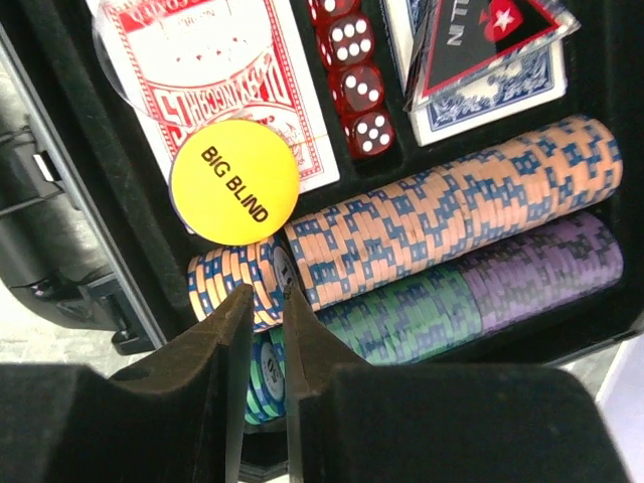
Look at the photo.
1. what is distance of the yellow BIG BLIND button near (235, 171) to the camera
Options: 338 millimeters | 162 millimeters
162 millimeters
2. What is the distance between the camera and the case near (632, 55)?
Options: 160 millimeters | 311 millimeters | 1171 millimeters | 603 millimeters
160 millimeters
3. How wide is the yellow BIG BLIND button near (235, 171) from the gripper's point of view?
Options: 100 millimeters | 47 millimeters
47 millimeters
